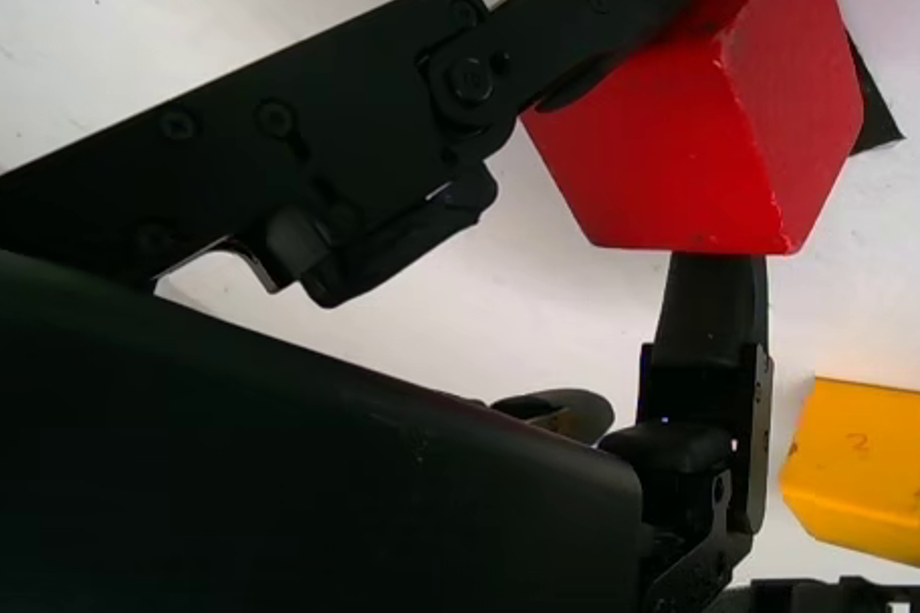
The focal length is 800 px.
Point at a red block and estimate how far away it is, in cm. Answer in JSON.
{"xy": [711, 146], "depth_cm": 12.8}
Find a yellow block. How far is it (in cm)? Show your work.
Pixel: (876, 466)
Edge pixels: (857, 550), (895, 389)
Span in the image = sqrt((895 - 857)^2 + (550 - 389)^2) = 165 px
Real span ≈ 5.7 cm
Distance = focal length * real span / span in the image = 800 * 5.7 / 165 = 27.6 cm
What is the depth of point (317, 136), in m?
0.083
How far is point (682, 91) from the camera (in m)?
0.122
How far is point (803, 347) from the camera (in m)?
0.281
